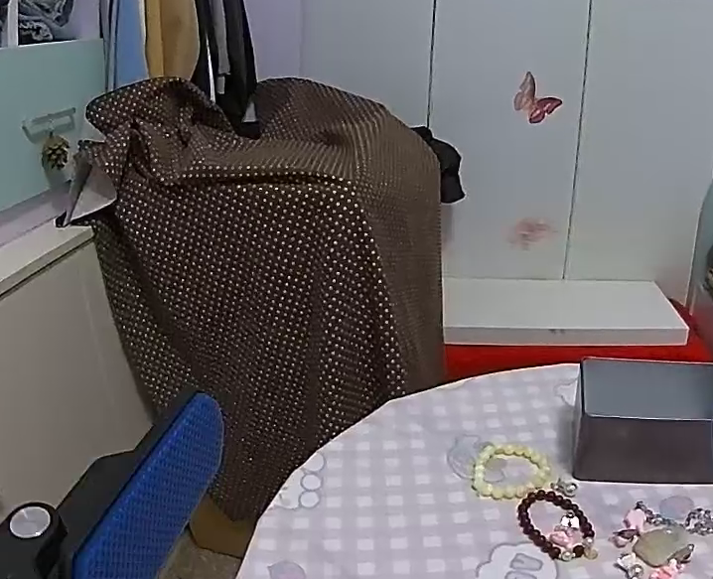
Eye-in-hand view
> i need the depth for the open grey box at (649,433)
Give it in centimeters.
Depth: 42.4 centimeters.
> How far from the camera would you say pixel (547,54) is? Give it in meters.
I'd say 1.389 meters.
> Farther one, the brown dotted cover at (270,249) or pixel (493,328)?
Pixel (493,328) is more distant.
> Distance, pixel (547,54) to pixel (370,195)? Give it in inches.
Roughly 31.9 inches in a straight line.
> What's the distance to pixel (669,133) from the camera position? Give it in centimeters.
That's 139.9 centimeters.
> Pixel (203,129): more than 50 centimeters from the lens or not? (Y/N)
Y.
